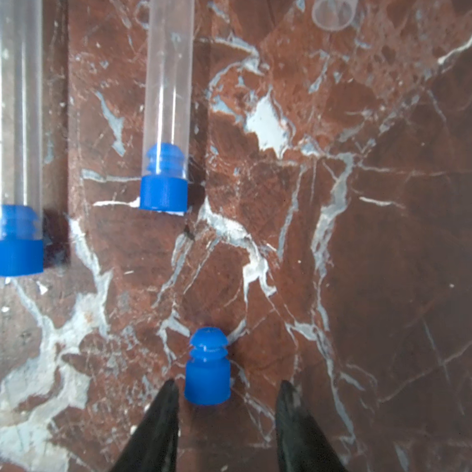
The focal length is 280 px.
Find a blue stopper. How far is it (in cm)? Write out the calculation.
Position in the image: (207, 371)
Edges: (186, 366), (230, 366)
Size in pixels = 230 − 186 = 44 px
Physical size ≈ 1.5 cm
Distance = focal length × physical size ÷ size in pixels = 280 × 1.5 ÷ 44 = 9.5 cm
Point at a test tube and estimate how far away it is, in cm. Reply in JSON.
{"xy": [12, 1], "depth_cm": 9.3}
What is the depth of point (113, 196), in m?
0.101
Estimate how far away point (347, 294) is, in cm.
11.4
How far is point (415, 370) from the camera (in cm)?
11.8
